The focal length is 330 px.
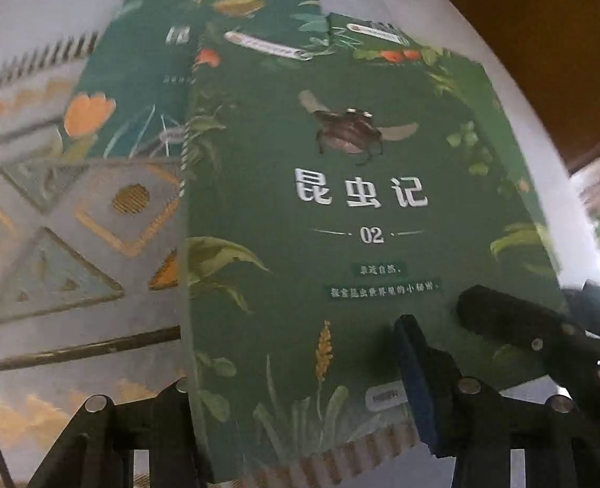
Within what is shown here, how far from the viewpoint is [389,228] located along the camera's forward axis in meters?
0.14

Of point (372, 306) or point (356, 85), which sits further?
point (356, 85)

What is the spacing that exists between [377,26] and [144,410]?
0.31 metres

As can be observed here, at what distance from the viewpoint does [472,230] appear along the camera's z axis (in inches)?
5.71

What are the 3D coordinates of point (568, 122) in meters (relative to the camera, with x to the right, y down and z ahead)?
(0.311, -0.144, 0.262)

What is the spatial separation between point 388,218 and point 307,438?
0.10m

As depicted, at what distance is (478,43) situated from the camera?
0.30m

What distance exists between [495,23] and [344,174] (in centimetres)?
41.3

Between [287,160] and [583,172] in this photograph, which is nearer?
[287,160]

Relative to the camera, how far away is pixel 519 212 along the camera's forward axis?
15.4 centimetres

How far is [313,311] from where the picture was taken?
112mm

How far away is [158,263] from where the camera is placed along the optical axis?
136 millimetres

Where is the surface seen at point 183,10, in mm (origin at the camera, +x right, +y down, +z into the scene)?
(-94, -176, 188)

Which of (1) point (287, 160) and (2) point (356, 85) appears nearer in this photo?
(1) point (287, 160)

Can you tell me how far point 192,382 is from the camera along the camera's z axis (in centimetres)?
8.0

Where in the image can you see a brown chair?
(570, 19)

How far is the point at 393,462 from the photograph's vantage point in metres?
0.13

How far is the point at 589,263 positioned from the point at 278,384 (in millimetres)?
309
